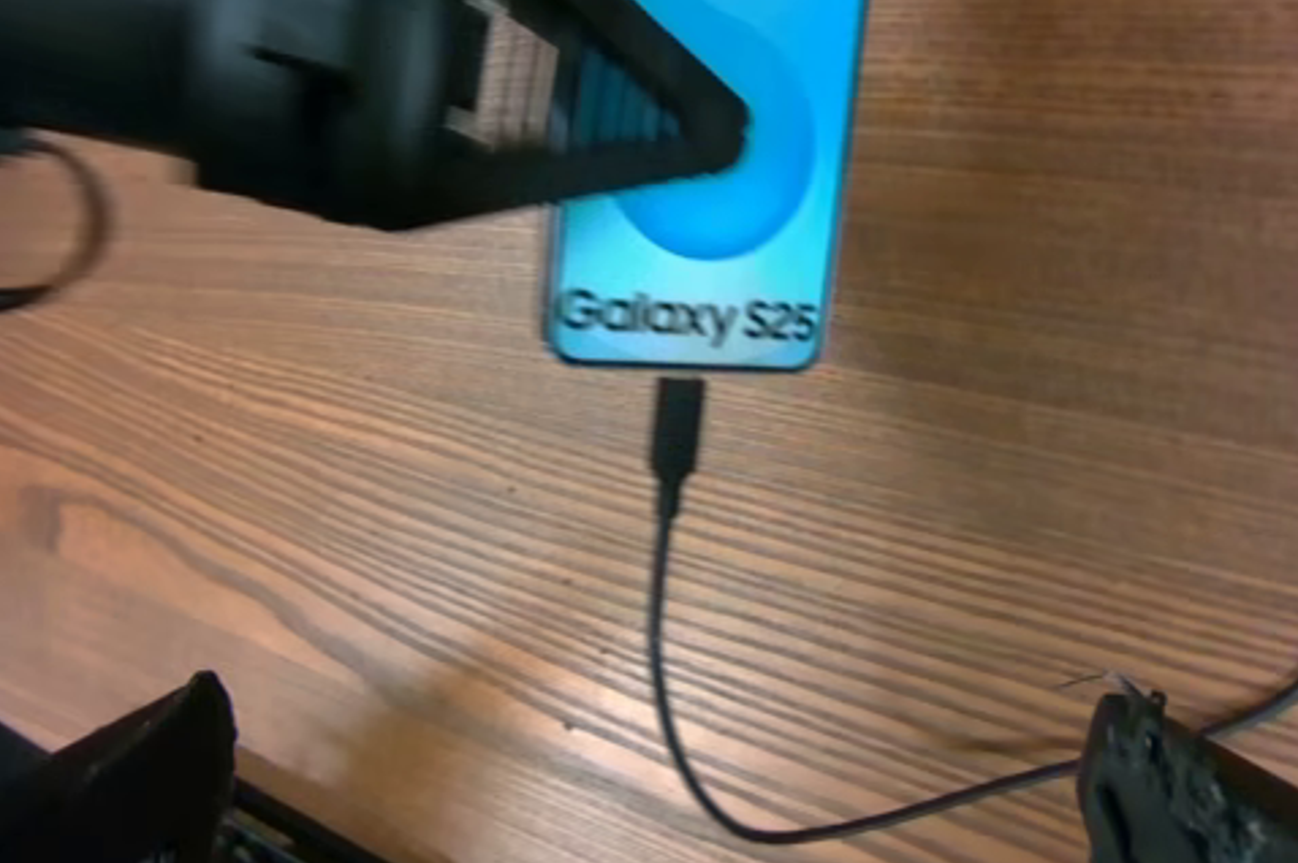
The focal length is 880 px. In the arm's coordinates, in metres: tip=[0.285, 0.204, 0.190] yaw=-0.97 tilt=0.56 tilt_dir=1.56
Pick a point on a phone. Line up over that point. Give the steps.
Phone: at (688, 261)
Spot straight below the gripper: (956, 455)
Error right in the picture: about -0.043 m
Error up in the picture: about 0.055 m
Picture right, in the arm's axes = (cos(yaw), sin(yaw)) = (cos(-0.97), sin(-0.97)) = (0.565, -0.825)
Picture up, in the arm's axes = (-sin(yaw), cos(yaw)) = (0.825, 0.565)
Move = error right * picture right + error up * picture up = -0.043 * (0.565, -0.825) + 0.055 * (0.825, 0.565) = (0.021, 0.067) m
Goal = tip + move = (0.285, 0.204) + (0.021, 0.067) = (0.306, 0.271) m
Length of the move = sqrt(0.021^2 + 0.067^2) = 0.070 m
Lined up already (within 0.02 m)? 0.070 >= 0.02, so no
